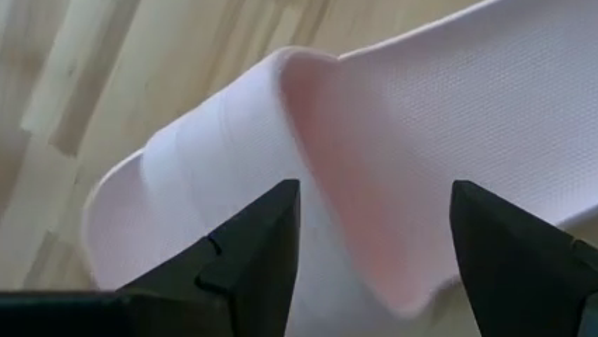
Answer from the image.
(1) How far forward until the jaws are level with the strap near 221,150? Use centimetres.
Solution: Still 3.6 centimetres.
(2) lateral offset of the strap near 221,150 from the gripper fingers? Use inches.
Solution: 1.9 inches to the left.
